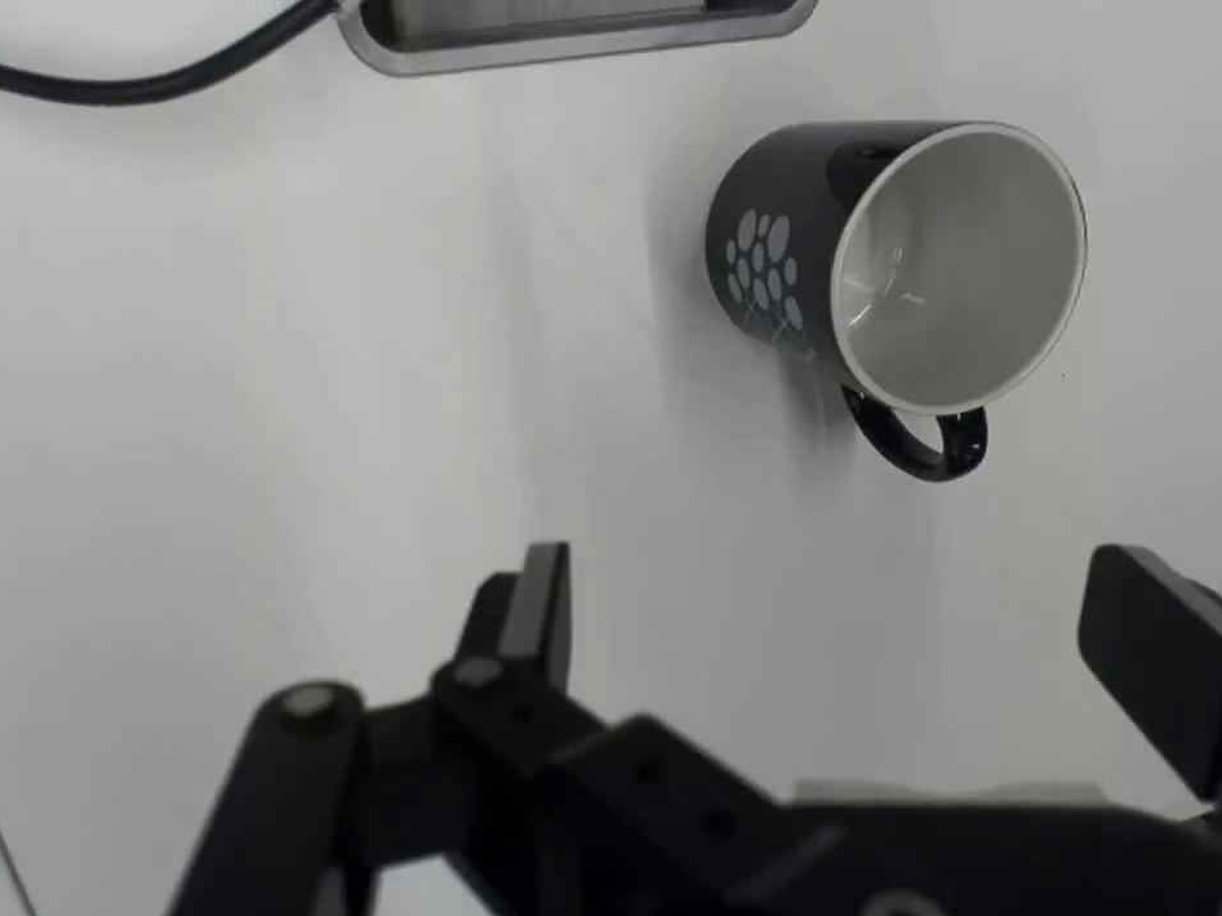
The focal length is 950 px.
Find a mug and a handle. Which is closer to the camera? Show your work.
Mug: at (897, 240), depth ≈ 36.8 cm
Handle: at (932, 466), depth ≈ 31.9 cm
Depths: 31.9 < 36.8
Closer to the camera: handle
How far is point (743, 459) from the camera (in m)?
0.384
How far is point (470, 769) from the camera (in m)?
0.113
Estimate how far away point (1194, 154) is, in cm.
40.3
